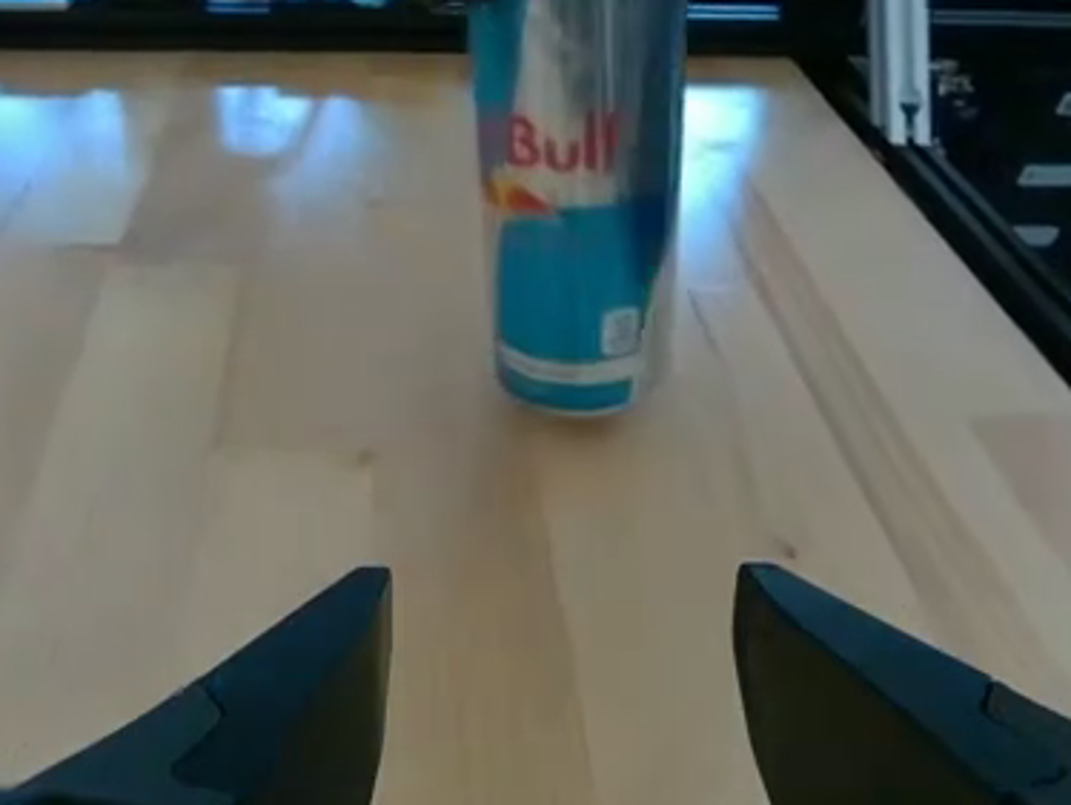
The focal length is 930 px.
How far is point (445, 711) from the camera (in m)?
0.210
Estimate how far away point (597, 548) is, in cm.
24.8
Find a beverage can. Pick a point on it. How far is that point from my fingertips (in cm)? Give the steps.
Where the fingertips would meet: pixel (552, 604), depth: about 11.0 cm
Beverage can: pixel (579, 158), depth: about 22.5 cm
Ahead = object depth - fingertip depth = 22.5 - 11.0 = 11.5 cm
Right of the fingertips: about 1.7 cm
Down from the fingertips: about -8.8 cm
Straight-line distance = sqrt(ahead^2 + right^2 + down^2) = sqrt(11.5^2 + 1.7^2 + (-8.8)^2) = 14.6 cm
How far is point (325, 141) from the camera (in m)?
0.410
